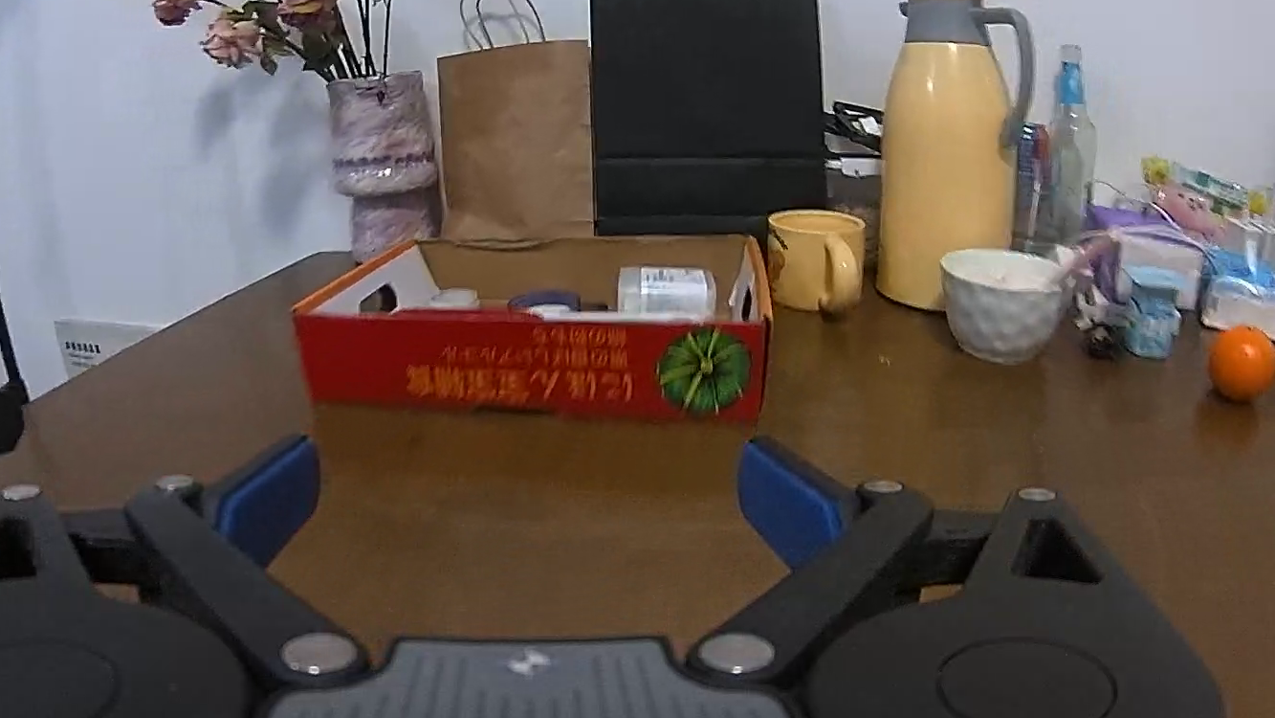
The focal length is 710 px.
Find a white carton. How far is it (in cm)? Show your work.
Pixel: (666, 290)
Opposite edges: (617, 290), (715, 294)
Size in pixels = sqrt((715 - 617)^2 + (294 - 290)^2) = 98 px
Actual size ≈ 8.2 cm
Distance = focal length * actual size / size in pixels = 710 * 8.2 / 98 = 59.4 cm
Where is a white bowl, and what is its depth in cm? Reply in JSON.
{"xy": [1003, 304], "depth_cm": 44.0}
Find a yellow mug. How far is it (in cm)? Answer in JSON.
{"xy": [817, 261], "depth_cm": 60.4}
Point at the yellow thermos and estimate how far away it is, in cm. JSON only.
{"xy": [951, 151], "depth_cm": 54.6}
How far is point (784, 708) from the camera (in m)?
0.048
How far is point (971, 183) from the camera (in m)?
0.545
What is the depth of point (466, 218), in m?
0.893
